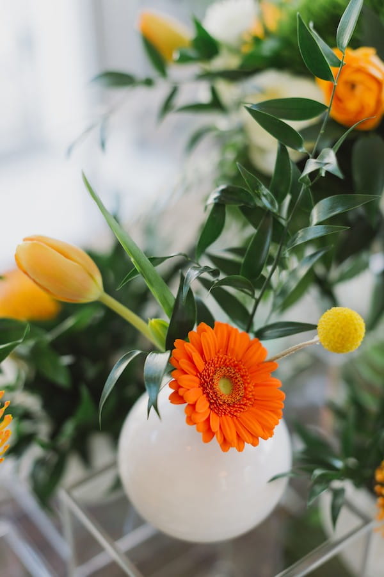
how long is the round white vase located at <197, 474> actually, not in the image
Answer: 5 inches or so.
In the real world, how wide is the orange gerbera daisy located at <226, 386>?
Answer: 3 inches or so.
Can you tell whether the white rose located at <269, 91> is broader than 5 inches?
Answer: no
Could you tell me how far apart the round white vase located at <197, 474> and the green stem located at <296, 205> really are?
Answer: 8 inches or so.
